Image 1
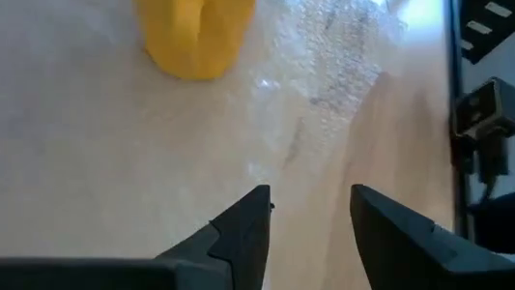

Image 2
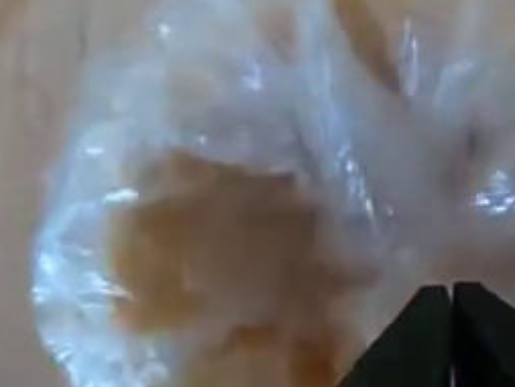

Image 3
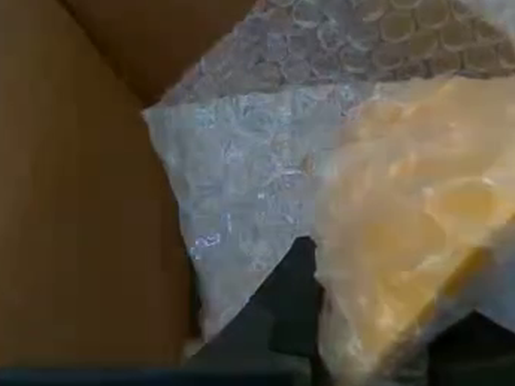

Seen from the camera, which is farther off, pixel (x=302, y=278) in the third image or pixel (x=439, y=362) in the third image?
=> pixel (x=302, y=278) in the third image
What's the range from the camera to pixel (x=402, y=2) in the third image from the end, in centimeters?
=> 35.6 centimetres
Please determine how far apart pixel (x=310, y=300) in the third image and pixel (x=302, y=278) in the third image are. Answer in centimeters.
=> 0.9 centimetres
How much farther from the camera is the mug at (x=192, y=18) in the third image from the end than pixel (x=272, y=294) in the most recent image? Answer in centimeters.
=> 9.7 centimetres
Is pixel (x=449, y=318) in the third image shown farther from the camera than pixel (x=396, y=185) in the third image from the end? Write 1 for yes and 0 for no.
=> 0
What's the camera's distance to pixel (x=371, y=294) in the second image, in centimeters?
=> 19.6 centimetres
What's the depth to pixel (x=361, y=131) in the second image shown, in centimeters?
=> 19.7 centimetres
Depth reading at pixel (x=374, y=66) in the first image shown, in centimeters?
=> 28.8 centimetres
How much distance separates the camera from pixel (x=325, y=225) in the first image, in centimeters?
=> 20.3 centimetres
